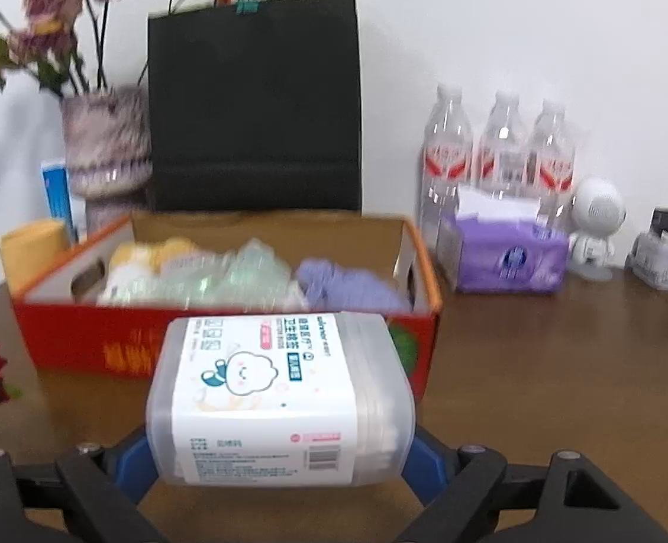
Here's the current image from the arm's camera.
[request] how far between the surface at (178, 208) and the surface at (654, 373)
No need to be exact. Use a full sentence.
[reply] The real-world distance between the surface at (178, 208) and the surface at (654, 373) is approximately 22 inches.
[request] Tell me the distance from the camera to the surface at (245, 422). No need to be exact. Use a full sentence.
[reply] The surface at (245, 422) sits 4 inches from the camera.
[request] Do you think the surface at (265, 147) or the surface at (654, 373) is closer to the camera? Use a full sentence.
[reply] For the surface at (265, 147) versus the surface at (654, 373), closer to the camera is the surface at (654, 373).
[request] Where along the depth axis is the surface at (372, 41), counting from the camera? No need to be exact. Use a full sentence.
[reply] The surface at (372, 41) sits 21 inches from the camera.
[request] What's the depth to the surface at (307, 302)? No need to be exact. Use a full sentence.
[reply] The depth of the surface at (307, 302) is 15 inches.
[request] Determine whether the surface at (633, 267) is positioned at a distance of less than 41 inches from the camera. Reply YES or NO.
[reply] YES.
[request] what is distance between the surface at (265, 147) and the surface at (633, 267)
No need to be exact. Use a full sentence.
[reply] The distance separating the surface at (265, 147) and the surface at (633, 267) is roughly 22 inches.
